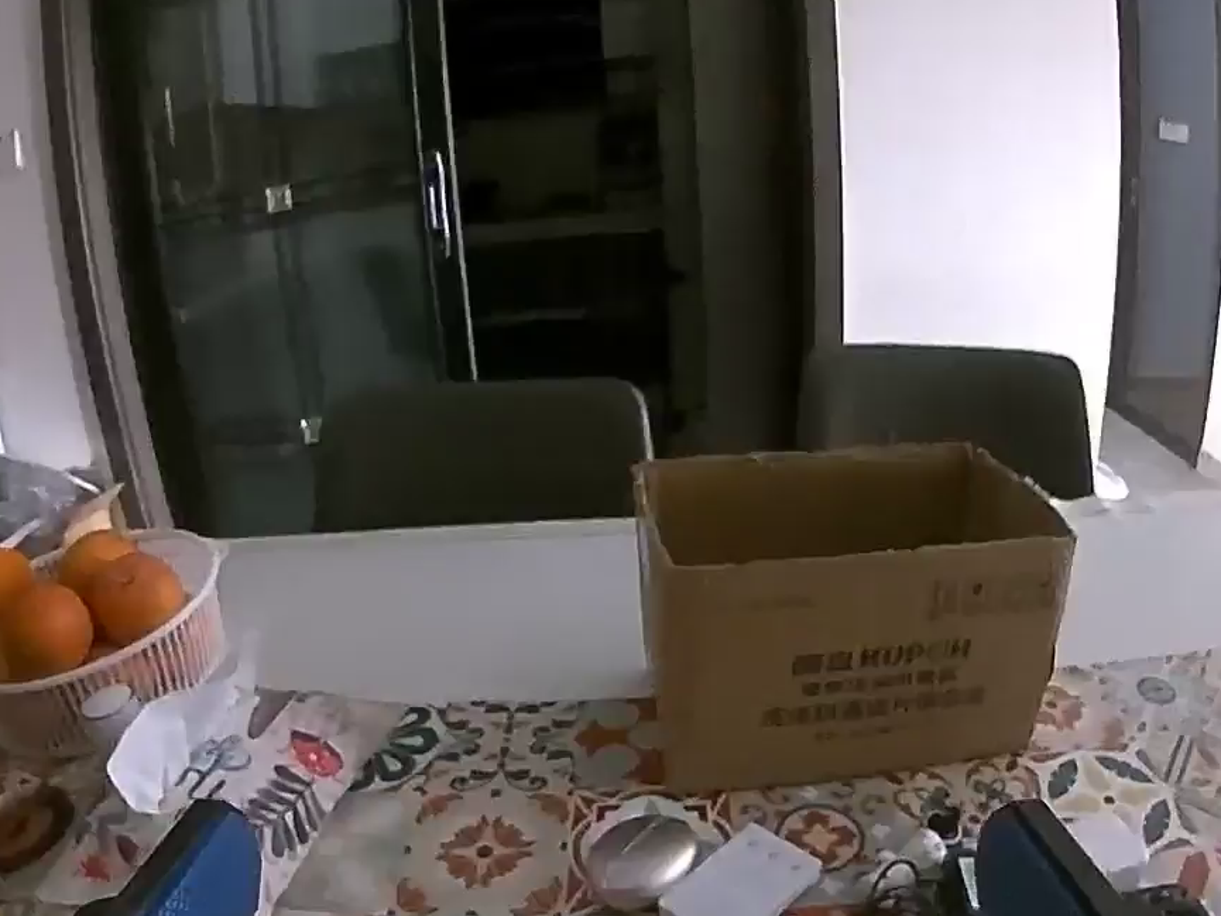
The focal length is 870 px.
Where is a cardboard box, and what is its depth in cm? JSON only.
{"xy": [857, 610], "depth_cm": 43.0}
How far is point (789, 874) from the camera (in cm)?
40.9
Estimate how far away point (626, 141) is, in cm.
164.0
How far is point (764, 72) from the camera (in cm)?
153.2
